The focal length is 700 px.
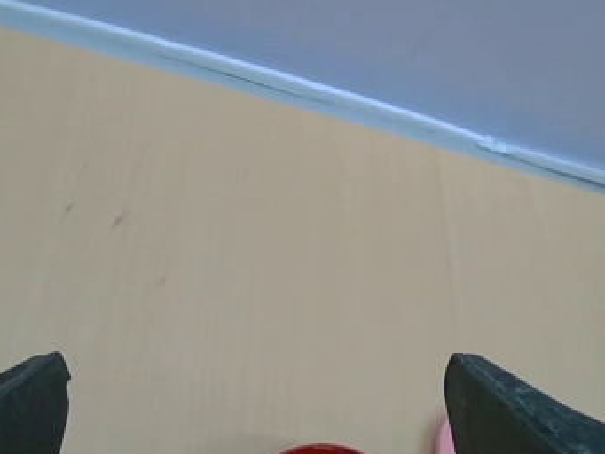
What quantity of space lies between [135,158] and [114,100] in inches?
2.24

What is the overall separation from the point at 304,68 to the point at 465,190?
6.83 inches

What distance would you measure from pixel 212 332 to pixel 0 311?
12.5 cm

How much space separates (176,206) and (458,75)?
0.929 feet

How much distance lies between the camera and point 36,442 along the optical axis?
0.13m

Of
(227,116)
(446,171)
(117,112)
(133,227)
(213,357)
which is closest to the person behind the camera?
(213,357)

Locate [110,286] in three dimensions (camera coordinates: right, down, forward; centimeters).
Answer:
(-11.9, 3.7, 42.8)

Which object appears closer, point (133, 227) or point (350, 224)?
point (133, 227)

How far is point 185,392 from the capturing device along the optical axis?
1.321ft

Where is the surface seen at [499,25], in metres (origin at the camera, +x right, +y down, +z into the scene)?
(0.158, -0.160, 0.576)

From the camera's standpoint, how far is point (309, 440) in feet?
1.34

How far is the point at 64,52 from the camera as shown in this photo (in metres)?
0.54

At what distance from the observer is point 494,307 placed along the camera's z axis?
526 millimetres

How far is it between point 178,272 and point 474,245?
0.24m

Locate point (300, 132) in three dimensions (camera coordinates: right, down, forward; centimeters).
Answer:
(-0.2, -7.6, 57.0)

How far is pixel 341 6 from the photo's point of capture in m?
0.57

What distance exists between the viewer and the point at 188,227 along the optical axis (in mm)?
475

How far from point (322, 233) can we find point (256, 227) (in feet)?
0.17

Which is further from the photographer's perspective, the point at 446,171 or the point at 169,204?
the point at 446,171

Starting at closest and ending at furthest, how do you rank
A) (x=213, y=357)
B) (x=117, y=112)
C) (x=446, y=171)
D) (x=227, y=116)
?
(x=213, y=357)
(x=117, y=112)
(x=227, y=116)
(x=446, y=171)

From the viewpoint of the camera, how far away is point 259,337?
442 mm

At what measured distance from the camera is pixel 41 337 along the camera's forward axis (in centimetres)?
39.3
